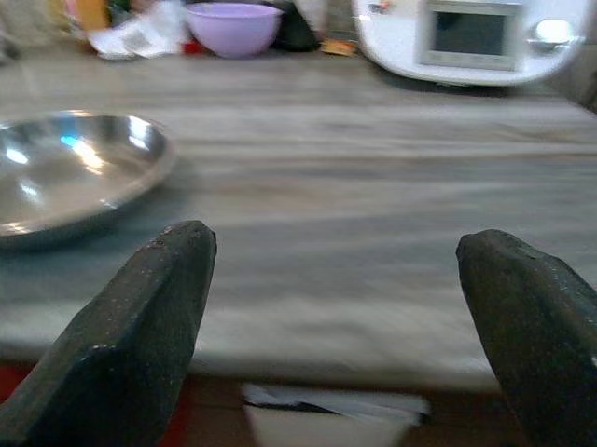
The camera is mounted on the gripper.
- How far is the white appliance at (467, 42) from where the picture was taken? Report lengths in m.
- ~0.459 m.
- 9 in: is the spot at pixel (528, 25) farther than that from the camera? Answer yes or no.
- Yes.
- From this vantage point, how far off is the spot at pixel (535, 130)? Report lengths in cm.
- ~37.2 cm.
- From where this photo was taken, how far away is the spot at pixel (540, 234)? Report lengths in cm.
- ~23.4 cm.
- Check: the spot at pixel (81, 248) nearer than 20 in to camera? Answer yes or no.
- Yes.
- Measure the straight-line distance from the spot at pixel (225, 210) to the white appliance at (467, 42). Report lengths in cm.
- ~39.3 cm.
